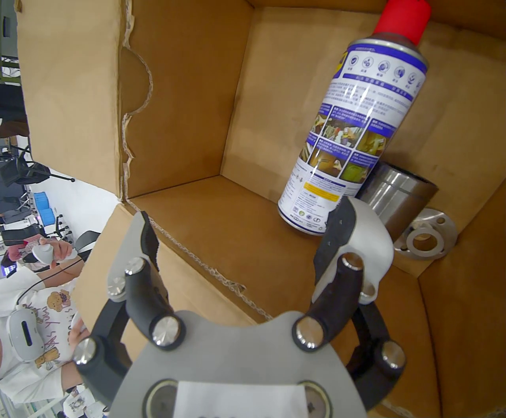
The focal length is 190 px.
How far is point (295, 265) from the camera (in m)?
0.171
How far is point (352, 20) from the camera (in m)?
0.160
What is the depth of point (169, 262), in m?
0.155
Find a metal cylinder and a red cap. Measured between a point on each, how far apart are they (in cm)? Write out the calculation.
Metal cylinder: pixel (396, 193), depth ≈ 14.5 cm
Red cap: pixel (406, 18), depth ≈ 11.1 cm
Offset in the image plane ≈ 12.0 cm
Depth offset = 14.5 - 11.1 = 3.4 cm
Straight-line distance = sqrt(offset in the image plane^2 + depth offset^2) = sqrt(12.0^2 + 3.4^2) = 12.5 cm
